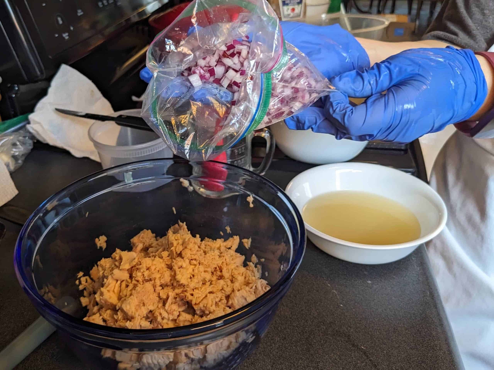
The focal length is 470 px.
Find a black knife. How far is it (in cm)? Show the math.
Location: (117, 120)
Endpoints: (55, 109), (151, 129)
Apparent size = sqrt((151 - 55)^2 + (129 - 109)^2) = 98 px
Physical size: about 10.9 cm
Depth = focal length * physical size / apparent size = 470 * 10.9 / 98 = 52.3 cm
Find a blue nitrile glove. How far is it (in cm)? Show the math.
Location: (404, 99)
Endpoints: (288, 126), (482, 76)
Apparent size = sqrt((482 - 288)^2 + (126 - 76)^2) = 200 px
Physical size: about 19.3 cm
Depth = focal length * physical size / apparent size = 470 * 19.3 / 200 = 45.4 cm
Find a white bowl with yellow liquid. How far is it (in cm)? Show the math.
Location: (367, 211)
Endpoints: (287, 193), (444, 224)
Apparent size = sqrt((444 - 287)^2 + (224 - 193)^2) = 160 px
Physical size: about 17.1 cm
Depth = focal length * physical size / apparent size = 470 * 17.1 / 160 = 50.2 cm
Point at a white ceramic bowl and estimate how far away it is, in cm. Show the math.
Location: (376, 186)
Endpoints: (285, 190), (445, 221)
Apparent size = sqrt((445 - 285)^2 + (221 - 190)^2) = 163 px
Physical size: about 17.6 cm
Depth = focal length * physical size / apparent size = 470 * 17.6 / 163 = 50.7 cm
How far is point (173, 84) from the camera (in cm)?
38.1
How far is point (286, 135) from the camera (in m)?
0.546
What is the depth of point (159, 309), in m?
0.379
